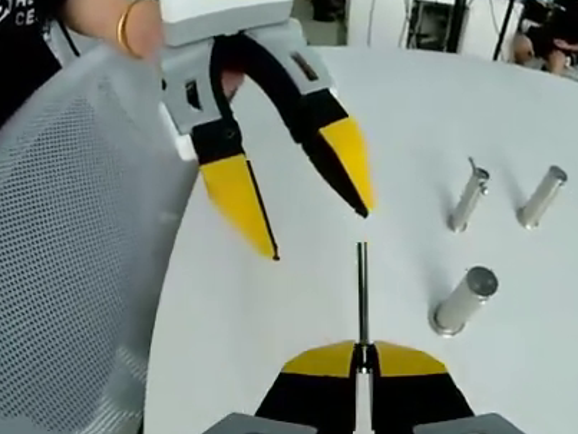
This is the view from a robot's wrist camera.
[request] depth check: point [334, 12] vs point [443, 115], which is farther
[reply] point [334, 12]
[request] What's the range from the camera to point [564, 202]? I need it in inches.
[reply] 8.8 inches
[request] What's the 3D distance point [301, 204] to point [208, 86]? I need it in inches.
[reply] 5.6 inches
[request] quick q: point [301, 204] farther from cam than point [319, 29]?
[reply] no
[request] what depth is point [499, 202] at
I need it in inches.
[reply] 9.3 inches
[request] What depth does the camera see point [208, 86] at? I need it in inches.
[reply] 5.4 inches
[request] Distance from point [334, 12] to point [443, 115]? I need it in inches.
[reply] 129.4 inches
